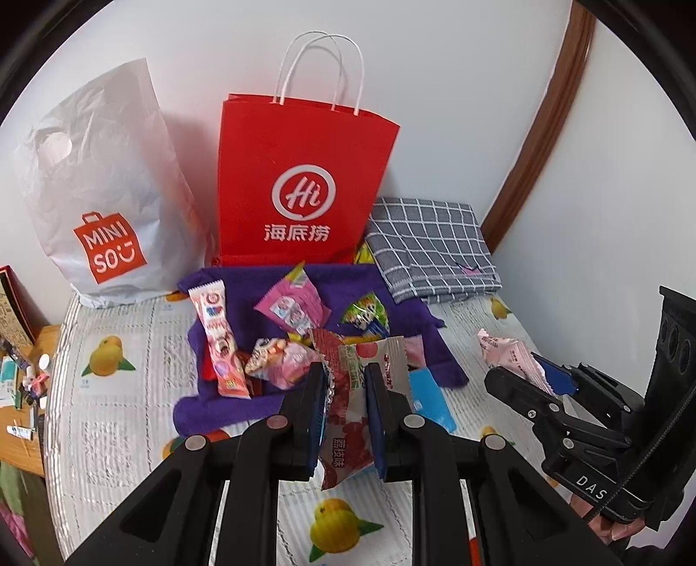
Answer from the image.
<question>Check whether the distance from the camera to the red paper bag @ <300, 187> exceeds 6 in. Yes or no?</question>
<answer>yes</answer>
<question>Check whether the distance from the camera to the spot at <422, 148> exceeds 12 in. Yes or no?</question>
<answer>yes</answer>
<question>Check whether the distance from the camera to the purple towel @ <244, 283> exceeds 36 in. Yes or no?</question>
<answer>no</answer>
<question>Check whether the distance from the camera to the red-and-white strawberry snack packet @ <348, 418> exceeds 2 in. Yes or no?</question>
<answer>yes</answer>
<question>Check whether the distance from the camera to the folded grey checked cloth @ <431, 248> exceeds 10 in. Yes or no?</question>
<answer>yes</answer>
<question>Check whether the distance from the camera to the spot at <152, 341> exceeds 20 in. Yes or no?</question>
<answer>no</answer>
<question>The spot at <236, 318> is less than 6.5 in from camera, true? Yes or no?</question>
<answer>no</answer>
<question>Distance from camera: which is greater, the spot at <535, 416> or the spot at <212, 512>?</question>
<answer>spot at <535, 416></answer>
